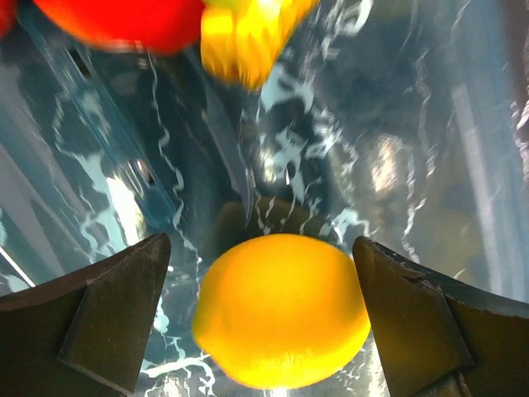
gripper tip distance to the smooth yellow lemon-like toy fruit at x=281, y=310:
3.3 centimetres.
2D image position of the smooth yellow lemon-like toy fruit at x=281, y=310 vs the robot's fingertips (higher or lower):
Lower.
